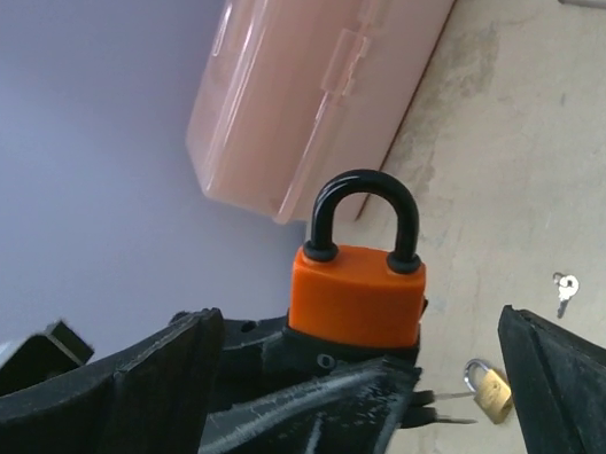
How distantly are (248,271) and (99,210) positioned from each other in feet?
0.758

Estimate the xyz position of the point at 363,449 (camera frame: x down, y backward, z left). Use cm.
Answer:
(7.6, -16.8, -2.1)

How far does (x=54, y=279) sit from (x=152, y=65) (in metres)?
0.330

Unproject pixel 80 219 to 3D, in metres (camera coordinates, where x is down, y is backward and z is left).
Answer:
(-0.010, -0.712, 0.295)

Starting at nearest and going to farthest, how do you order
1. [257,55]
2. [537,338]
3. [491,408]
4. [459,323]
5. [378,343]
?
[537,338] → [378,343] → [491,408] → [459,323] → [257,55]

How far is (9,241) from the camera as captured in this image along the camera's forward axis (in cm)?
67.5

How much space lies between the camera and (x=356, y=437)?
167 mm

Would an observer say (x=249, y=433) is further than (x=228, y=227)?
No

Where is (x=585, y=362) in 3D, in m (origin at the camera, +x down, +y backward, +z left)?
(0.026, -0.089, -0.054)

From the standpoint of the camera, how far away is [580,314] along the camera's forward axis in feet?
1.194

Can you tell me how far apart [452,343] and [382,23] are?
1.141 feet

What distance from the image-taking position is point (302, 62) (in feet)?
1.767

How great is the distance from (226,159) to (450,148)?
0.250m

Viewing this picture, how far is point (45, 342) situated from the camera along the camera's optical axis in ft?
0.732

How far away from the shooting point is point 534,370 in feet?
0.365

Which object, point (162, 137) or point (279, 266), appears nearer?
point (162, 137)

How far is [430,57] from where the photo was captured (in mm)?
590

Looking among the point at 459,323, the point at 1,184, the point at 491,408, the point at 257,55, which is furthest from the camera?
the point at 1,184

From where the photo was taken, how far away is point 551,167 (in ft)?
1.341

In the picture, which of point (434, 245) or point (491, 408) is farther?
point (434, 245)

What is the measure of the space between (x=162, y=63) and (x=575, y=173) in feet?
2.013

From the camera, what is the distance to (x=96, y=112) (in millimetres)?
729

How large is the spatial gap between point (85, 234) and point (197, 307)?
18.5cm
